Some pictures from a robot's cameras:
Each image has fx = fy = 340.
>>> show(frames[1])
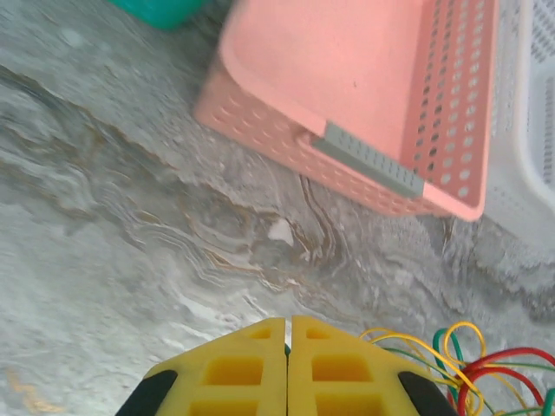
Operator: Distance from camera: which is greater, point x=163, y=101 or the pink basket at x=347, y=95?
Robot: the pink basket at x=347, y=95
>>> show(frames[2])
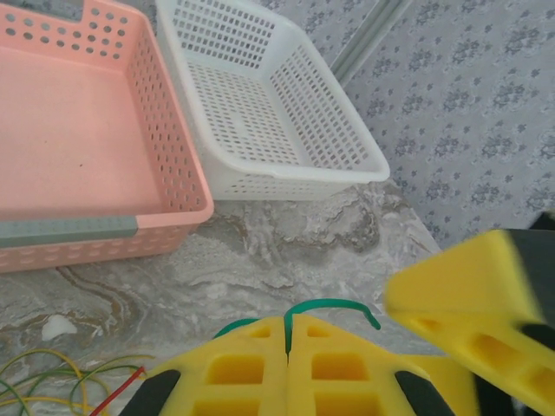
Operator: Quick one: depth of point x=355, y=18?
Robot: 70.9 cm
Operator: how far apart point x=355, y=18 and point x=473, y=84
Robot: 27.6 cm
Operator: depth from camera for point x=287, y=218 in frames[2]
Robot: 44.6 cm
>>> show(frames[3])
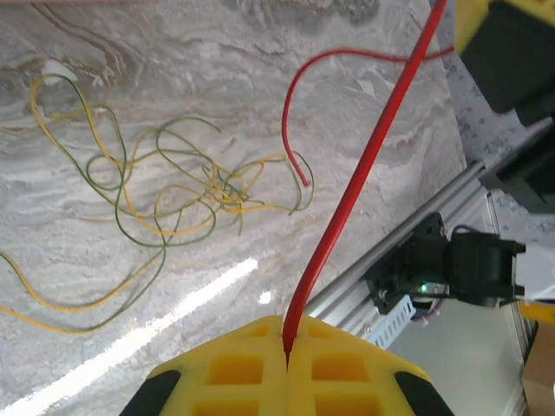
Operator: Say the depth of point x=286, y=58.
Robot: 38.0 cm
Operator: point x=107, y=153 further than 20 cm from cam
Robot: yes
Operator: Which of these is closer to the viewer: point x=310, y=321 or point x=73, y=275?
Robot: point x=310, y=321
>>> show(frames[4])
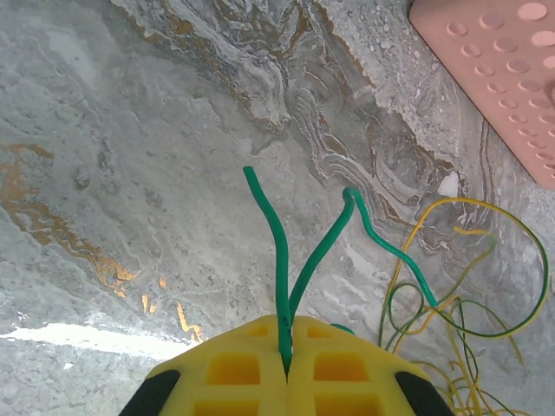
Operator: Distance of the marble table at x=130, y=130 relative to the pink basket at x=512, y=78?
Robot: 17.2 cm
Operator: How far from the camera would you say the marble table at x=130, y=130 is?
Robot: 11.5 cm
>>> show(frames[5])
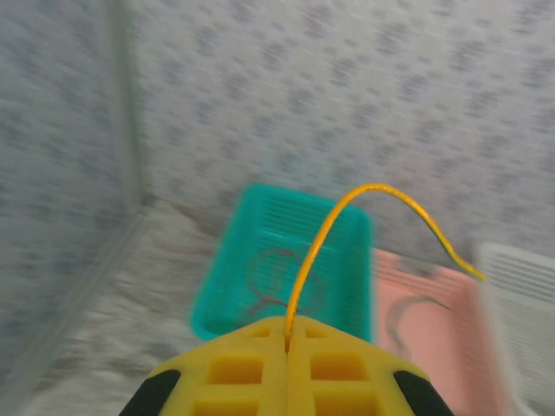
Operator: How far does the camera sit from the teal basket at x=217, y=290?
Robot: 53.9 cm
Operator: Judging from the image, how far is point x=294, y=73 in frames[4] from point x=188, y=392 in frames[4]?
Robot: 12.4 cm
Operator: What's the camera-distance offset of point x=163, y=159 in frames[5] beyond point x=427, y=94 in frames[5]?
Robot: 17.3 cm
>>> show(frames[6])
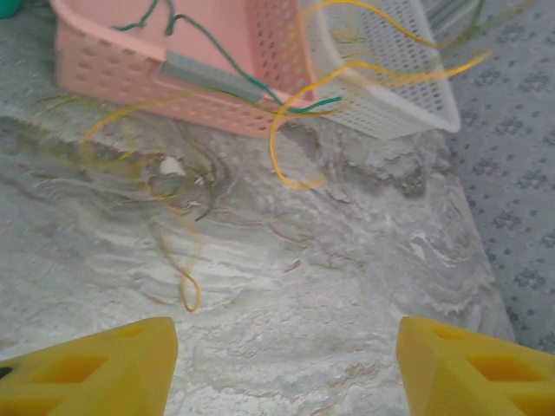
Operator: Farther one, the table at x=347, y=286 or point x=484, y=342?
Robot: the table at x=347, y=286
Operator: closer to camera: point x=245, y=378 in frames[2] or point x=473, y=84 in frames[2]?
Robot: point x=245, y=378 in frames[2]
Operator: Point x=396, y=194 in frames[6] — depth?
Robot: 50.4 cm
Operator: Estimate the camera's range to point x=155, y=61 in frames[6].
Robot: 22.3 cm
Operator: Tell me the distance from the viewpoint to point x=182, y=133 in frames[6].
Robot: 31.2 cm
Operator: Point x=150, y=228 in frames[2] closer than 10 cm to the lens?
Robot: no
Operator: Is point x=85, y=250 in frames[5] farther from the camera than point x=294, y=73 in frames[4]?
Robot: yes
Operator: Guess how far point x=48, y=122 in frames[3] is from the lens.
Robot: 24.6 cm
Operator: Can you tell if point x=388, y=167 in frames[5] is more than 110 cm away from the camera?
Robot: no
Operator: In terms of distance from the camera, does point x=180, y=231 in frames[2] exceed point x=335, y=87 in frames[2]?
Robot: no
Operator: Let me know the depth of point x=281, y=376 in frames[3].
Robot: 6.2 cm
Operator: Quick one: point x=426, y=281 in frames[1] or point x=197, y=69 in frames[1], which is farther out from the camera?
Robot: point x=426, y=281 in frames[1]
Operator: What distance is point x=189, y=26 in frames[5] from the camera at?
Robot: 54.7 cm
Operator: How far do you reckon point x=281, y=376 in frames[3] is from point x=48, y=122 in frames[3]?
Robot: 26.7 cm
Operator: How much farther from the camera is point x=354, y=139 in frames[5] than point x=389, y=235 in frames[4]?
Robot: 43.9 cm
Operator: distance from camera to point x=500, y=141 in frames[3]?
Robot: 64.3 cm
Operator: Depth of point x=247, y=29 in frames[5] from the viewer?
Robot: 53.6 cm
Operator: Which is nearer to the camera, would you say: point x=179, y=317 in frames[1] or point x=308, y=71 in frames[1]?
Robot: point x=179, y=317 in frames[1]
